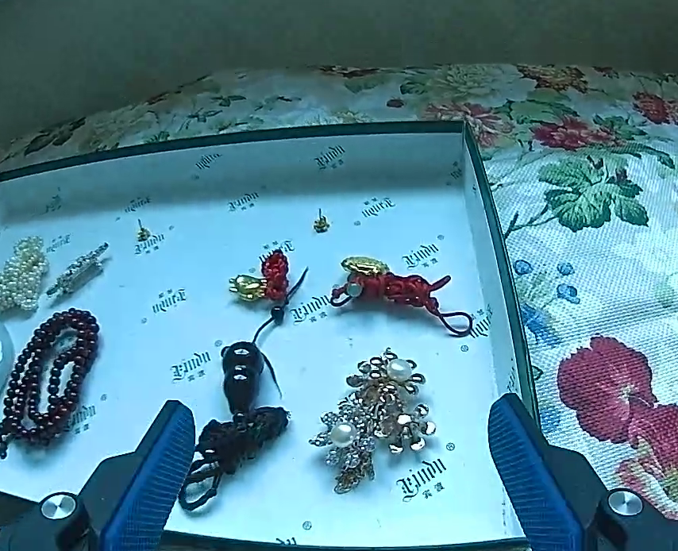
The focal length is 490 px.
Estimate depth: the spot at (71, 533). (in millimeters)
67
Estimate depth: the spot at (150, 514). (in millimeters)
83
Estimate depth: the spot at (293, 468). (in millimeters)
173
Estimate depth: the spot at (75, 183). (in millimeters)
293
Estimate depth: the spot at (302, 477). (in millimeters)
170
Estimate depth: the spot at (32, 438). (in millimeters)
180
